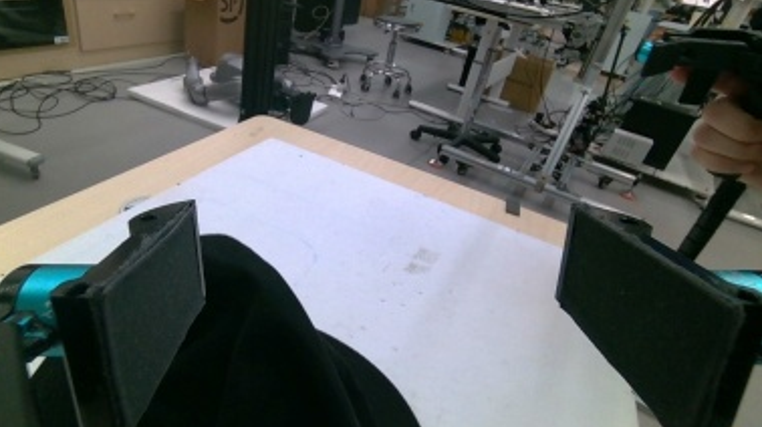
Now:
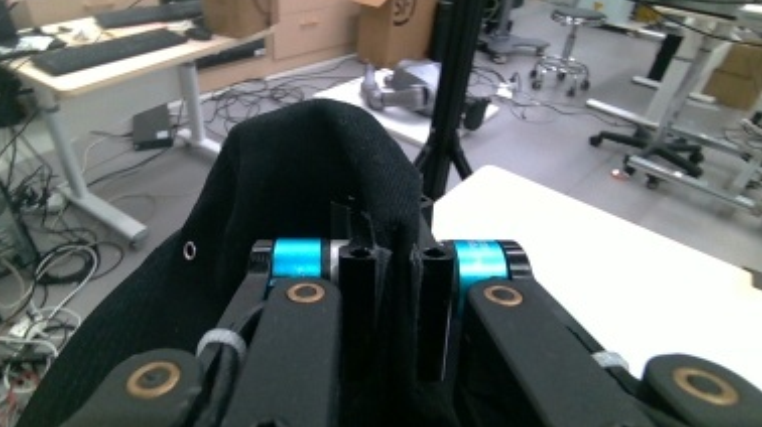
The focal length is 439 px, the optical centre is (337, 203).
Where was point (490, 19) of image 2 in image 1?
[323, 27]
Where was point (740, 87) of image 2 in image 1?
[525, 93]
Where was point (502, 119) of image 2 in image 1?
[332, 117]
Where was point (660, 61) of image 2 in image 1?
[465, 70]
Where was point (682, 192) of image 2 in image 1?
[485, 176]
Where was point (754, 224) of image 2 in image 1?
[539, 200]
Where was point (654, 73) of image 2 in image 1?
[462, 80]
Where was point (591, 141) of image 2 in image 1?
[412, 135]
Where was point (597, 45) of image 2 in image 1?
[421, 60]
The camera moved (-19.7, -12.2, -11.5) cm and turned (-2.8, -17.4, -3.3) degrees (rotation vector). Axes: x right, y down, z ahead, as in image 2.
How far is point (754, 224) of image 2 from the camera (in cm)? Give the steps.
In image 1: (539, 200)
Lens distortion: small
Corrected for the turn = (539, 200) rotated by (2.8, 17.4, 3.3) degrees = (735, 194)
Shift in y = 194 - 224 = -30 px
Pixels from centre = 194 - 203 = -9 px
Depth = (focal length * move down - pixels from centre * move ahead) / shift = (439 * (-12.2) - (-9) * (-11.5)) / (-30) = (-5355.8 - 103.5) / (-30) = -5459.3 / (-30) = 182.0 cm
